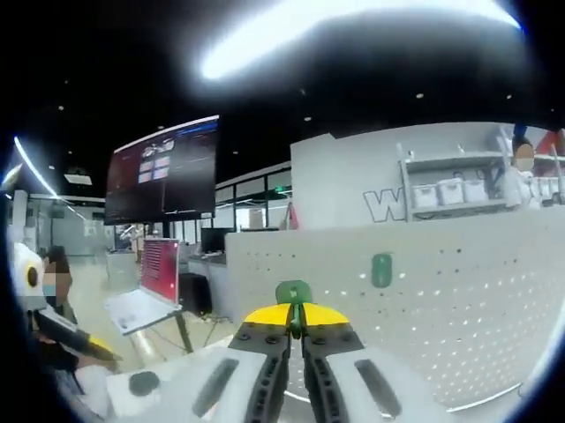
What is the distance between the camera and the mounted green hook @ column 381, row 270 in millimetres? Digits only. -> 209
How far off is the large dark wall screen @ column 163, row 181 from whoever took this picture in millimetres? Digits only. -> 519
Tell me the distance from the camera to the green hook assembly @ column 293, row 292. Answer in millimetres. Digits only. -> 117
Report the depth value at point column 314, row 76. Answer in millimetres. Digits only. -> 1678
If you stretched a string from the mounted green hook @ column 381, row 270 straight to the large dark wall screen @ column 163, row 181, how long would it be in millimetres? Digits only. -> 663
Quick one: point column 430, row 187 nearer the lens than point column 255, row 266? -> No
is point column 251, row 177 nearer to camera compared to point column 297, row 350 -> No
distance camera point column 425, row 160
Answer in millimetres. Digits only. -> 1641
